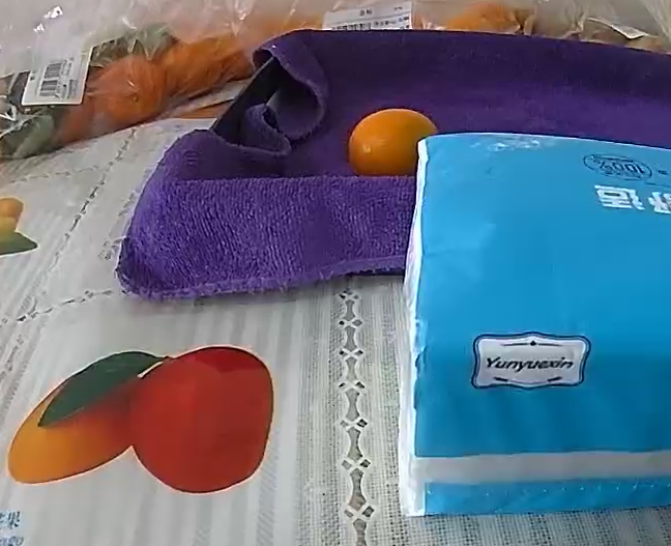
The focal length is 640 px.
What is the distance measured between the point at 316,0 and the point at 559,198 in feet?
0.96

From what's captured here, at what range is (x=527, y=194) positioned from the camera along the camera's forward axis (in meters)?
0.13

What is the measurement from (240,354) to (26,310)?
0.326ft

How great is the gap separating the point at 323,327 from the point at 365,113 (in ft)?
0.56

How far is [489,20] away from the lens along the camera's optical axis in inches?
14.20

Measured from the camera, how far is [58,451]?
0.537 feet

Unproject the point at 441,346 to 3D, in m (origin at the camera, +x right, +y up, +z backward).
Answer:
(0.017, -0.012, -0.102)

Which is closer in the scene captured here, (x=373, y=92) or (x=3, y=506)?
(x=3, y=506)

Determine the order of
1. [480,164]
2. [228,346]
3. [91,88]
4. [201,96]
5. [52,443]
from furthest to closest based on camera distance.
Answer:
[201,96]
[91,88]
[228,346]
[52,443]
[480,164]

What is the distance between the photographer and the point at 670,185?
0.429 ft

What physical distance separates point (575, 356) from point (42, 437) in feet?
0.48

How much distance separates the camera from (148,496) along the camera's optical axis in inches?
5.82

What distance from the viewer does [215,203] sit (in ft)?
0.63

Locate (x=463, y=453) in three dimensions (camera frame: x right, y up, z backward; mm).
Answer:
(24, -35, -117)

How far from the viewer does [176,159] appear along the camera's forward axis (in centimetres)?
21.4

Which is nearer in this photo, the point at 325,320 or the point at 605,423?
the point at 605,423

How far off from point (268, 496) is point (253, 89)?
207mm

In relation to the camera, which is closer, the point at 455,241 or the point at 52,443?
the point at 455,241

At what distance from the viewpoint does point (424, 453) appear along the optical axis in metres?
0.12

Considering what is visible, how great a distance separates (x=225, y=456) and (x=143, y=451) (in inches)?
0.94

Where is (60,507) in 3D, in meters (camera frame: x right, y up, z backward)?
(-0.075, -0.053, -0.148)

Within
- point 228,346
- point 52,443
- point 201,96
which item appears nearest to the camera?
point 52,443

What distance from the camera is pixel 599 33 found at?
35.9cm
